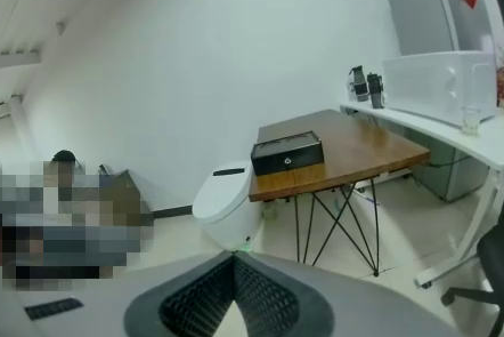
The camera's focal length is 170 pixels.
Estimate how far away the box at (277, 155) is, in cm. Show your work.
Physical size ≈ 23.6 cm
Endpoints: (252, 161), (321, 146)
Size in the image = √((321 − 252)² + (161 − 146)²) = 71 px
Depth = focal length × physical size / size in the image = 170 × 23.6 / 71 = 56.5 cm
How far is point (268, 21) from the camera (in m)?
1.02
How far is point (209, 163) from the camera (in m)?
1.63
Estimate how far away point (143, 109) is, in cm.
150.4
